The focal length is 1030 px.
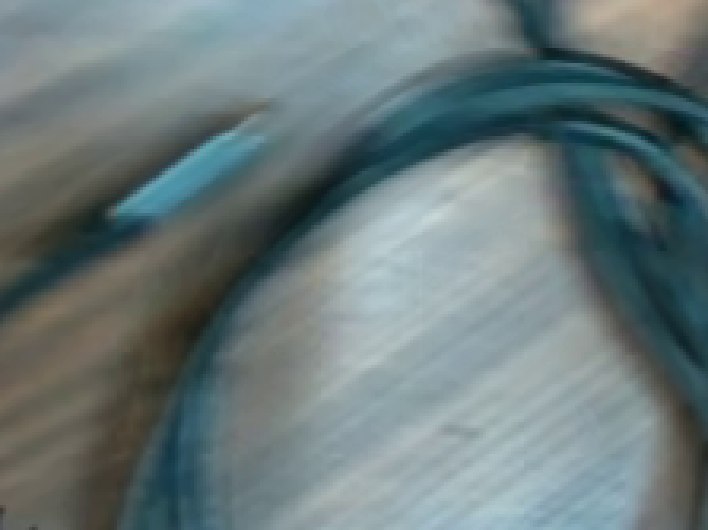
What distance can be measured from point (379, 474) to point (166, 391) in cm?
3.8

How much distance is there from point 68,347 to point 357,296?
4.6 cm

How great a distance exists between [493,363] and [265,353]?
39 mm

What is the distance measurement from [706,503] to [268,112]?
0.356 ft

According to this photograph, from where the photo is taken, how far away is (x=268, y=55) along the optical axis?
170mm

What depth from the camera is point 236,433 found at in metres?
0.18

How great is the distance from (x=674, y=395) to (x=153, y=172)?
0.329 ft

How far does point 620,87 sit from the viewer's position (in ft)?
0.58

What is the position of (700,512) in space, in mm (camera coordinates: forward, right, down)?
(191, 66, 47)

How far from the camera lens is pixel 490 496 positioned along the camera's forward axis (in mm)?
184

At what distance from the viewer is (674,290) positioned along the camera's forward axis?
18.5 cm

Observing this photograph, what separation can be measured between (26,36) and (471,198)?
0.243ft

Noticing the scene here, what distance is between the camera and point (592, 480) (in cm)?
18.7

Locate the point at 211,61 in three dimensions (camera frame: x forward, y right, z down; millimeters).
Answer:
(169, -22, -32)

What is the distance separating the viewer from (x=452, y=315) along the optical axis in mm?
179

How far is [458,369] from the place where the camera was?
0.592 feet

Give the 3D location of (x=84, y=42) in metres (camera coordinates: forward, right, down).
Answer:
(0.166, -0.041, -0.034)

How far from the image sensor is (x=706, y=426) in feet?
0.62
